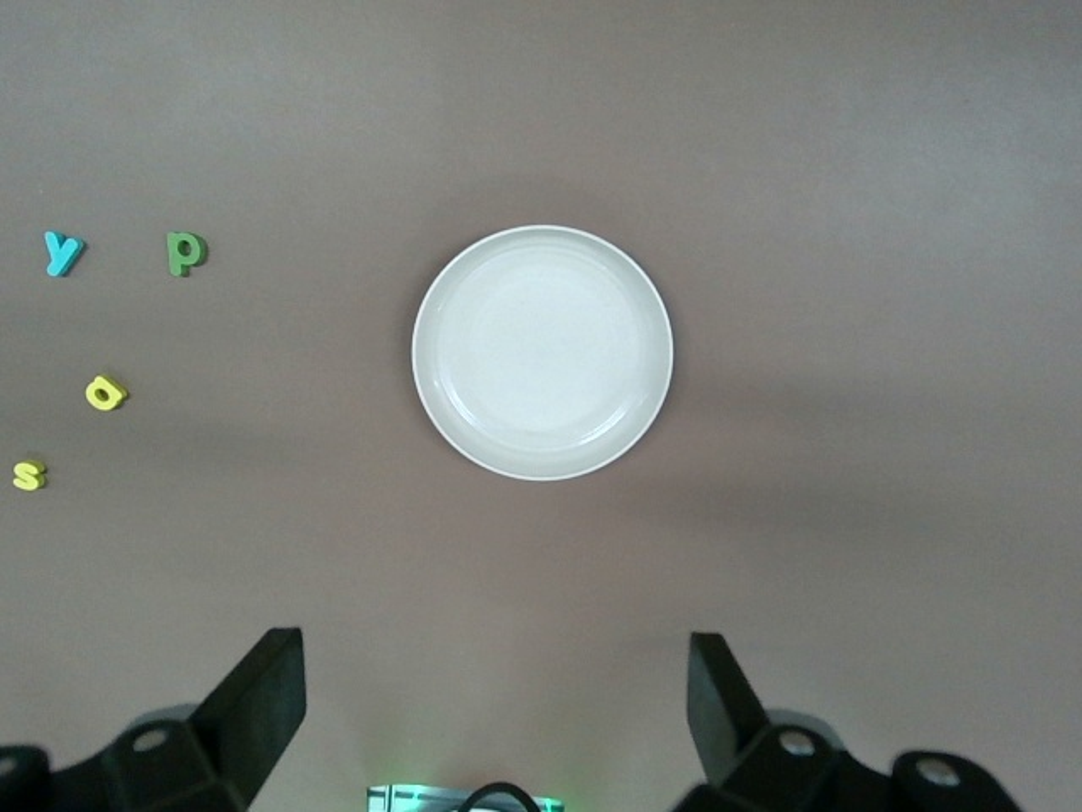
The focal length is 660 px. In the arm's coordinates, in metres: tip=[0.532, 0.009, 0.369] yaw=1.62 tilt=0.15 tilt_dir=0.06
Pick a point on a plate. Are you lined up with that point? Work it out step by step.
Plate: pixel (543, 334)
Going straight down, the gripper lands at: (525, 362)
Error right in the picture ≈ 0.014 m
Error up in the picture ≈ 0.022 m
Picture right, in the arm's axes = (cos(yaw), sin(yaw)) = (cos(1.62), sin(1.62)) = (-0.049, 0.999)
Picture up, in the arm's axes = (-sin(yaw), cos(yaw)) = (-0.999, -0.049)
Move = error right × picture right + error up × picture up = 0.014 × (-0.049, 0.999) + 0.022 × (-0.999, -0.049) = (-0.023, 0.013) m
New position = tip + move = (0.532, 0.009) + (-0.023, 0.013) = (0.509, 0.022) m
Length of the move = √((-0.023)² + 0.013²) = 0.026 m
Lined up (within 0.02 m)? 0.026 ≥ 0.02, so no
